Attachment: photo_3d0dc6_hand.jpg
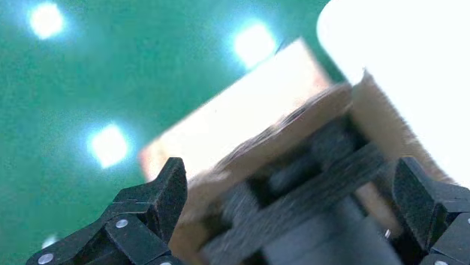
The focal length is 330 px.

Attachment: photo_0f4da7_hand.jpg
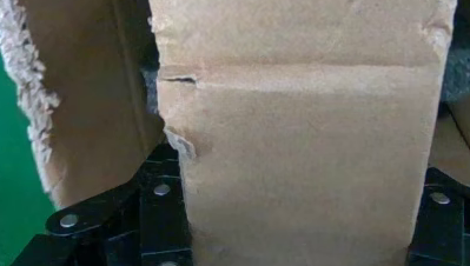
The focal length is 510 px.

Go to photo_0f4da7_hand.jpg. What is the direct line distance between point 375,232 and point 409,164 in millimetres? 18
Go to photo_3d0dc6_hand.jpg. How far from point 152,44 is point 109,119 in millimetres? 130
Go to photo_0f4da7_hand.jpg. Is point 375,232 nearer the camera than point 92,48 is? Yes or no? yes
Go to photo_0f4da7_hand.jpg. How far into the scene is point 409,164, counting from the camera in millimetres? 100
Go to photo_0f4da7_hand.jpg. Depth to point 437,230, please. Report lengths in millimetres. 113
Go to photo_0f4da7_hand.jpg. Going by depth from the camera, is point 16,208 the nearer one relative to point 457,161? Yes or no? no
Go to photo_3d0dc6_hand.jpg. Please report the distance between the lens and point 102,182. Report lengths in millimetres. 509
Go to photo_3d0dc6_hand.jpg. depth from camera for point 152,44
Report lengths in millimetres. 494
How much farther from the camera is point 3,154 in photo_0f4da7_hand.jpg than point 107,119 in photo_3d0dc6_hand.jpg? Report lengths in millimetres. 915
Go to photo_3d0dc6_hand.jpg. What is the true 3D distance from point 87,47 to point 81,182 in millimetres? 207
